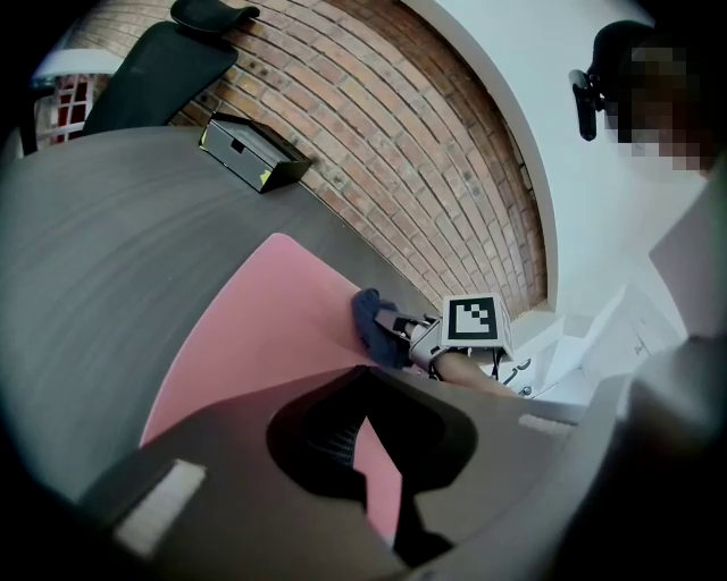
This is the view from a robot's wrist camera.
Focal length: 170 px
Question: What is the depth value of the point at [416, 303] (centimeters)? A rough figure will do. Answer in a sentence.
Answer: Relative to the camera, the point at [416, 303] sits at a depth of 66 centimeters.

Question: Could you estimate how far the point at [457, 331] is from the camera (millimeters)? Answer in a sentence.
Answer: The camera sees the point at [457, 331] at a depth of 169 millimeters.

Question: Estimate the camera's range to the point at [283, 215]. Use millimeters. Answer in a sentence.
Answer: The estimated depth of the point at [283, 215] from the camera is 323 millimeters.

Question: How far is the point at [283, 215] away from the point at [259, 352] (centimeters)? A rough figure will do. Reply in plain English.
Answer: Straight-line distance, the point at [283, 215] to the point at [259, 352]: 28 centimeters.

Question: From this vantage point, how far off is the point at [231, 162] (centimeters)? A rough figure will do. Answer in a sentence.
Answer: Seen from the camera, the point at [231, 162] lies at a depth of 25 centimeters.

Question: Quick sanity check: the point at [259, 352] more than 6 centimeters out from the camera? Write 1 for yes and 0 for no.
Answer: 1

